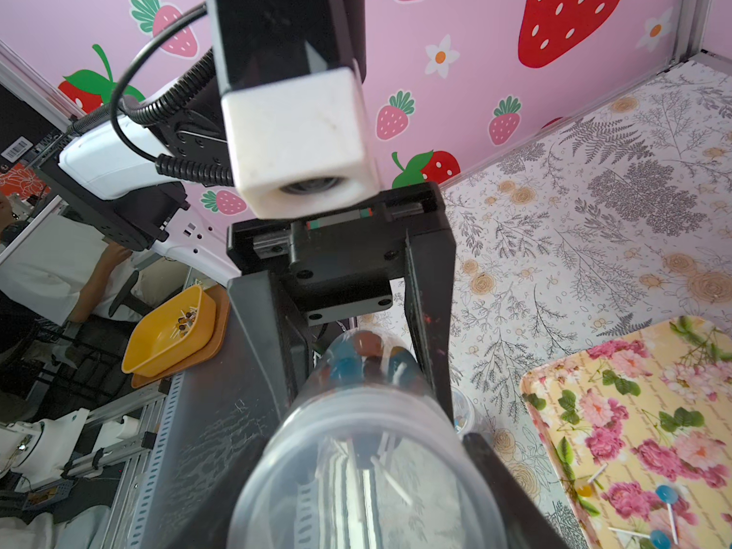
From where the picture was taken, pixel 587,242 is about 19.4 in away.
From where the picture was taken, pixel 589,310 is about 17.4 in away.
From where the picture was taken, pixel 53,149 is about 11.6 in away.
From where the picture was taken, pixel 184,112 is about 8.7 in away.
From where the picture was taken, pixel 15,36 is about 19.4 in away.
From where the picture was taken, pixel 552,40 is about 23.2 in away.
